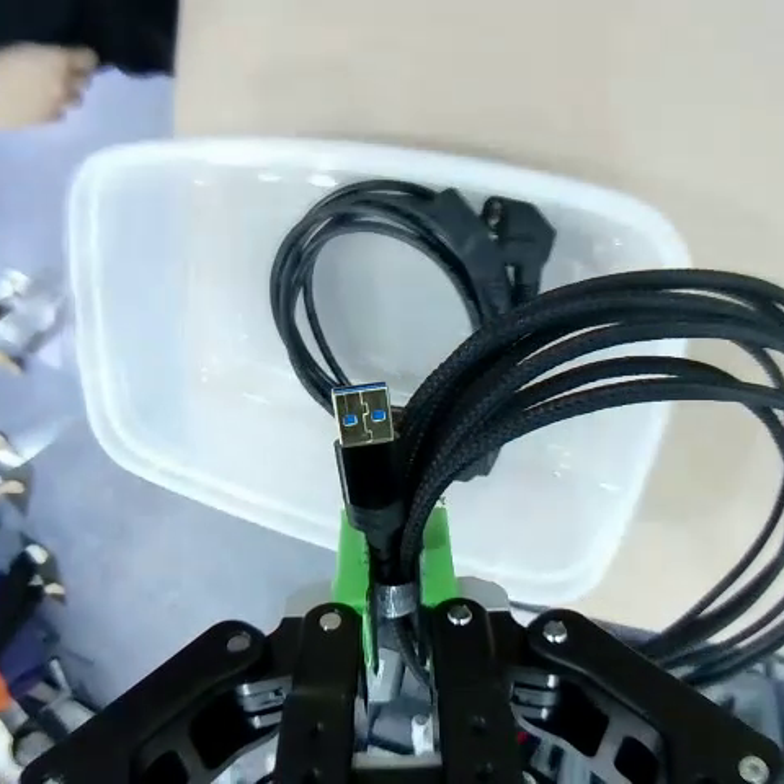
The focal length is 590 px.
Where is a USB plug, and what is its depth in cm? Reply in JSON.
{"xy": [365, 428], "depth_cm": 12.4}
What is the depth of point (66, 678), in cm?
298.0
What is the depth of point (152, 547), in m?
2.05
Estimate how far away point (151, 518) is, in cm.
197.7
